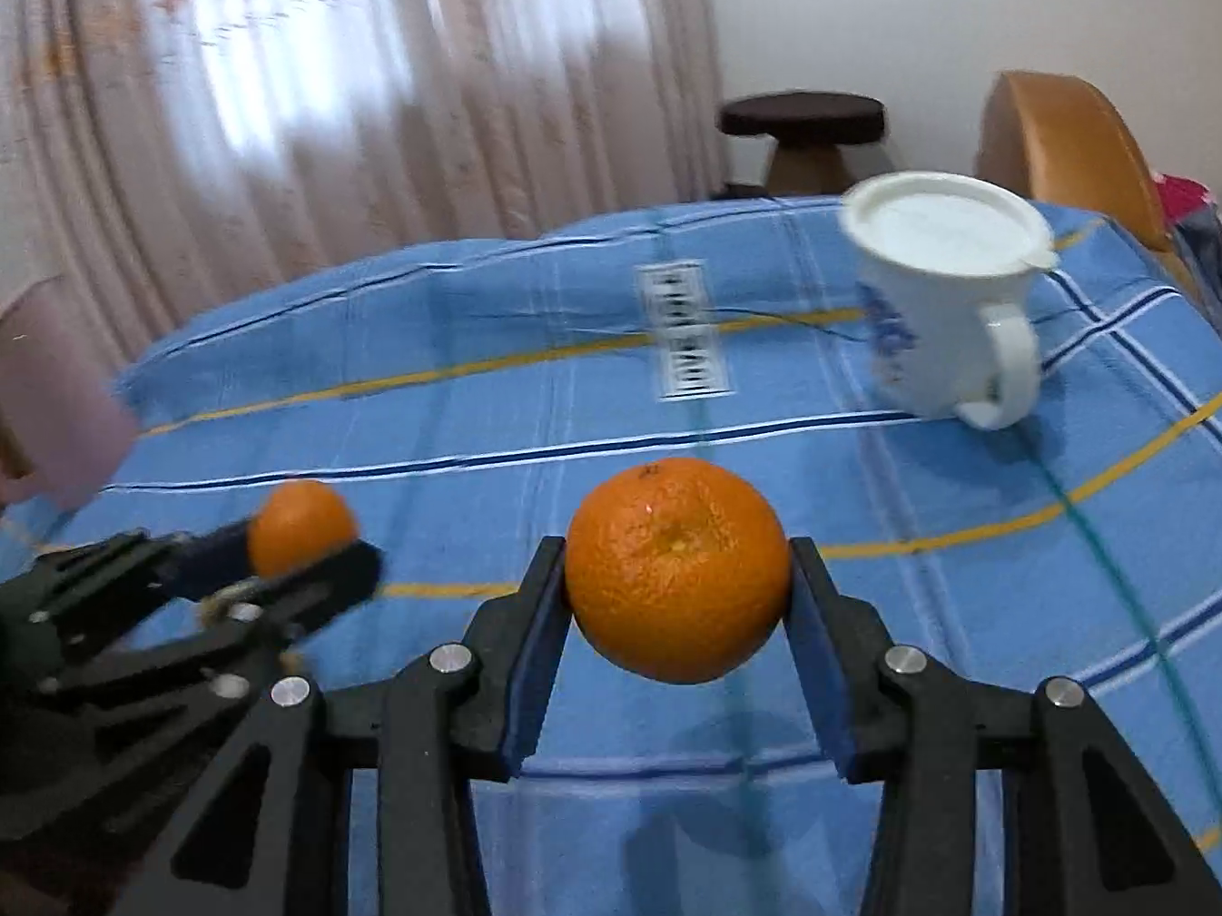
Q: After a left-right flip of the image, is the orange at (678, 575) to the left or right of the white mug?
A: right
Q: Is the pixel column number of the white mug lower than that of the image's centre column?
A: no
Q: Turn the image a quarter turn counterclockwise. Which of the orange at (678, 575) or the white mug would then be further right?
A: the orange
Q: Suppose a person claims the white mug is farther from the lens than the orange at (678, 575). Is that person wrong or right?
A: right
